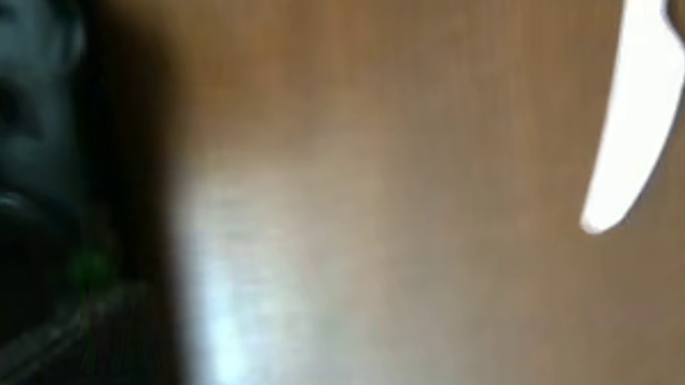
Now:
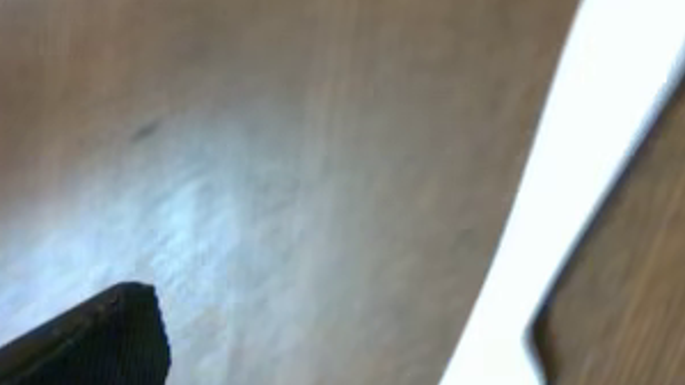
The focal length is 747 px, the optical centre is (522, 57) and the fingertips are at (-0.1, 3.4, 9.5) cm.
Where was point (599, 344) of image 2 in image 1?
out of view
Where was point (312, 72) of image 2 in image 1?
out of view
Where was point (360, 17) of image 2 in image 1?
out of view
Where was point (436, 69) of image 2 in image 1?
out of view
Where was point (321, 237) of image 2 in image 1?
[518, 3]
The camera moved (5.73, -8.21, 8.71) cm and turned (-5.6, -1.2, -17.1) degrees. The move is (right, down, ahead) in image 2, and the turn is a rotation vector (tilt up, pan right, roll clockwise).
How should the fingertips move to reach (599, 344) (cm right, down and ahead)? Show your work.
In image 1: out of view, so can't triangulate
Depth by eye ~ 16.4 cm
Right of the camera = (x - centre x) * depth / focal length = (599 - 522) * 16.4 / 747 = 1.7 cm
Down from the camera = (y - centre y) * depth / focal length = (344 - 57) * 16.4 / 747 = 6.3 cm
Offset = (right, down, depth) - fingertips = (1.7, 6.3, 16.4) - (-0.1, 3.4, 9.5) = (1.8, 2.9, 6.9) cm
Between the fingers? no
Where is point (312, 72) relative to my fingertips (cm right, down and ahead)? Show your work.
In image 1: out of view, so can't triangulate
Depth by eye ~ 15.2 cm
Right of the camera = (x - centre x) * depth / focal length = (312 - 522) * 15.2 / 747 = -4.3 cm
Down from the camera = (y - centre y) * depth / focal length = (72 - 57) * 15.2 / 747 = 0.3 cm
Offset = (right, down, depth) - fingertips = (-4.3, 0.3, 15.2) - (-0.1, 3.4, 9.5) = (-4.2, -3.1, 5.7) cm
Between the fingers? no
